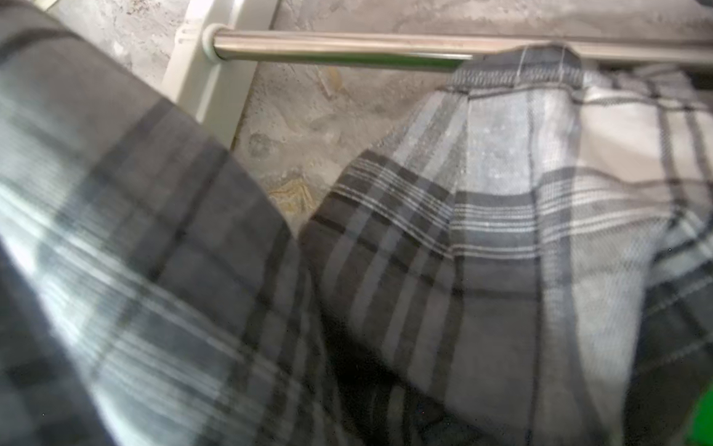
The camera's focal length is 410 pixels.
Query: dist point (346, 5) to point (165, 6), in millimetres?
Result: roughly 179 mm
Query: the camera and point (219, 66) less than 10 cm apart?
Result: no
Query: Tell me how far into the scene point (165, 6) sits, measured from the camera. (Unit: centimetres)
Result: It's roughly 33.7 cm from the lens.
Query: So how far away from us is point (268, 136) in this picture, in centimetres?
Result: 26.2 cm from the camera.
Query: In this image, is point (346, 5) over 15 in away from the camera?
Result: no
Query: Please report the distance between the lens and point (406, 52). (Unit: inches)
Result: Its depth is about 7.4 in.
